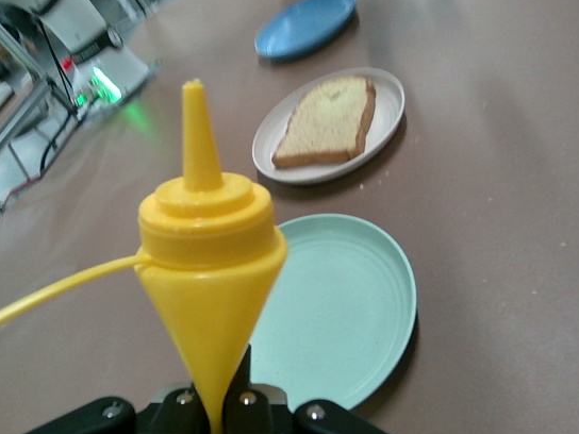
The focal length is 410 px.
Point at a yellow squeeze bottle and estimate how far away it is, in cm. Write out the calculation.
Pixel: (212, 253)
Endpoints: (140, 257), (267, 293)
Size in pixels = sqrt((267 - 140)**2 + (293 - 257)**2) = 132 px
True size ~ 3.5 cm
Distance = focal length * true size / size in pixels = 410 * 3.5 / 132 = 10.9 cm
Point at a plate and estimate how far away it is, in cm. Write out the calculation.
Pixel: (389, 107)
Endpoints: (255, 164), (403, 90)
Size in pixels = sqrt((403 - 255)**2 + (164 - 90)**2) = 165 px
True size ~ 19.6 cm
Distance = focal length * true size / size in pixels = 410 * 19.6 / 165 = 48.7 cm
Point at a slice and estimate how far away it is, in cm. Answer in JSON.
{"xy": [330, 121], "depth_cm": 50.8}
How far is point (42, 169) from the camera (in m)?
0.997
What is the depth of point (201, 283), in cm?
10.4
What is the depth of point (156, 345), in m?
0.438
